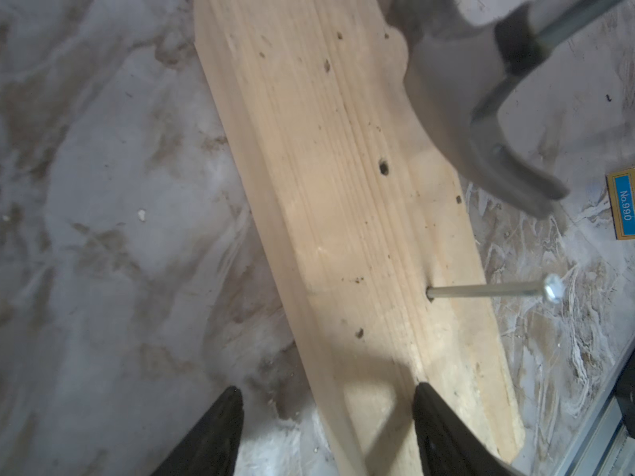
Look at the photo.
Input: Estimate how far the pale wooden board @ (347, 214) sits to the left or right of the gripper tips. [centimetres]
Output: Right 0.7 cm.
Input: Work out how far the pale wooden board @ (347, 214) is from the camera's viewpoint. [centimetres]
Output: 9.0 cm.
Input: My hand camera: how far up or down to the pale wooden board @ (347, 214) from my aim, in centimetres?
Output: Up 5.6 cm.
